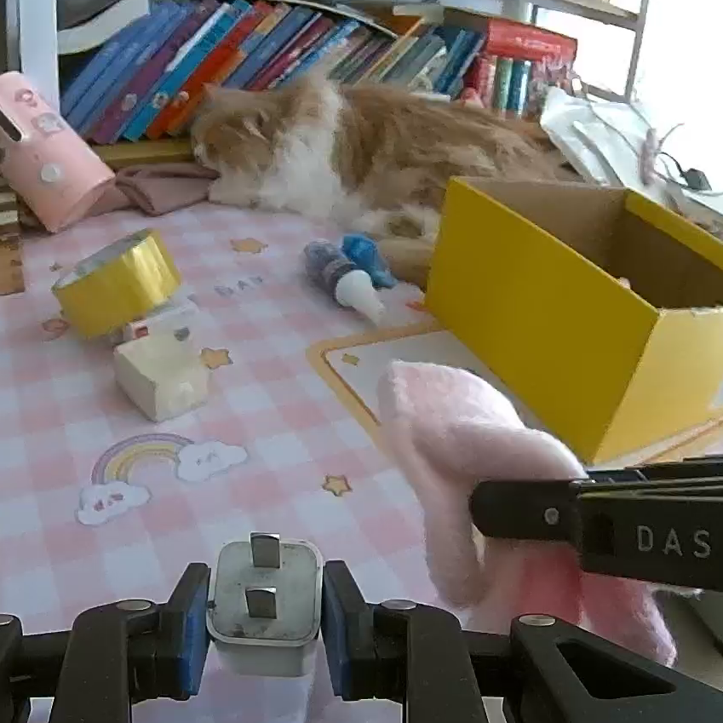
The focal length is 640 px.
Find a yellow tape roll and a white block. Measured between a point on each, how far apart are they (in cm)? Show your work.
Yellow tape roll: at (117, 284), depth ≈ 40.7 cm
White block: at (161, 381), depth ≈ 37.4 cm
Difference in the image plane ≈ 7.7 cm
Depth difference = 40.7 − 37.4 = 3.3 cm
Total distance = √(difference in the image plane² + depth difference²) = √(7.7² + 3.3²) = 8.4 cm
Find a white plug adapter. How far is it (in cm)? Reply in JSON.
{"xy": [266, 603], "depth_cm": 12.8}
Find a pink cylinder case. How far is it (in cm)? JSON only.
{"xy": [36, 147], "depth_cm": 53.6}
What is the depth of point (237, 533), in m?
0.324
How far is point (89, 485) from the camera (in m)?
0.342
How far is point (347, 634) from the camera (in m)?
0.103
